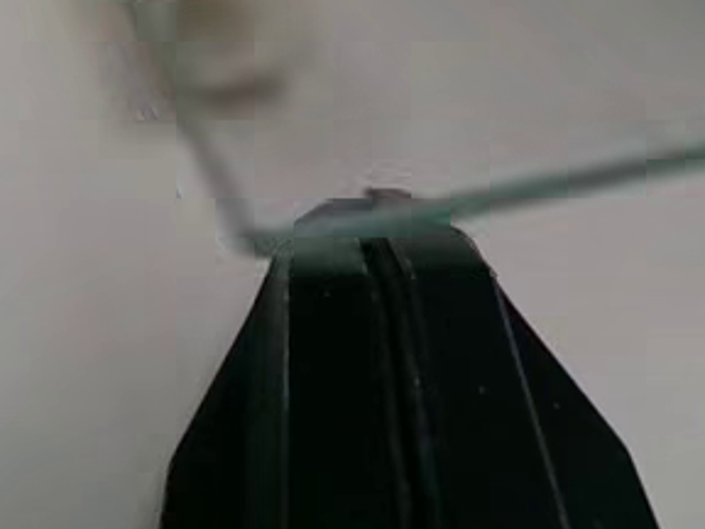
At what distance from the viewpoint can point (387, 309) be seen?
73 millimetres

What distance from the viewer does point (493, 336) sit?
2.79 inches

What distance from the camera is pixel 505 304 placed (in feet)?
0.247

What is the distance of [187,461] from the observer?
66 millimetres

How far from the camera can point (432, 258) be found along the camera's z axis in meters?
0.078

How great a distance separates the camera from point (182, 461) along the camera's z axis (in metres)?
0.067

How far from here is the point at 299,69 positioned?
0.142m

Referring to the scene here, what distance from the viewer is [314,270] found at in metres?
0.076

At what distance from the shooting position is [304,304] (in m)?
0.073
